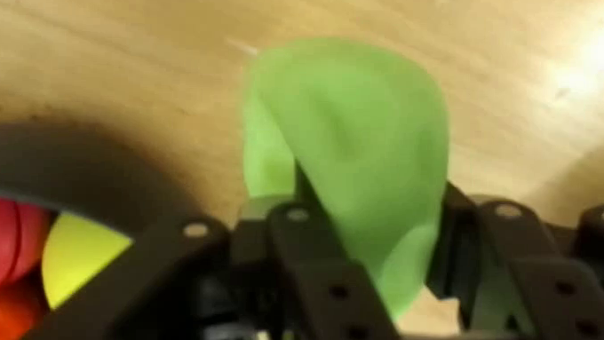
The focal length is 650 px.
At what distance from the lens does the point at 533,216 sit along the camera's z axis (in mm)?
127

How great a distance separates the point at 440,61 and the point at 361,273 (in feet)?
0.362

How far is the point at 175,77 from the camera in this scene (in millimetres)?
199

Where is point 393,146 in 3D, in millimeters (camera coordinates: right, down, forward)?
(19, -5, 137)

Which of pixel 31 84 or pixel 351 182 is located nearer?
pixel 351 182

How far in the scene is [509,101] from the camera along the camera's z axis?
200 mm

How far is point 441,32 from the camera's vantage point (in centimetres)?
18.9

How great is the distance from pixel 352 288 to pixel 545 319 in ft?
0.086

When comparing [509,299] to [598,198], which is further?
[598,198]

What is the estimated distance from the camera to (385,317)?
9.0cm

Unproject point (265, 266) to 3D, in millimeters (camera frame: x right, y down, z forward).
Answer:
(-7, 17, 118)

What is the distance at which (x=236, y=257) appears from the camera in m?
0.119

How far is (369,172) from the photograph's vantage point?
0.133 meters

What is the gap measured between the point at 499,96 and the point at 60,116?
138 millimetres

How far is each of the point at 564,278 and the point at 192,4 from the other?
129 mm

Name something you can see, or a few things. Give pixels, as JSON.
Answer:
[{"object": "pale green ring", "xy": [389, 121]}]

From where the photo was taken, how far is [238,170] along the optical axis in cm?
21.7
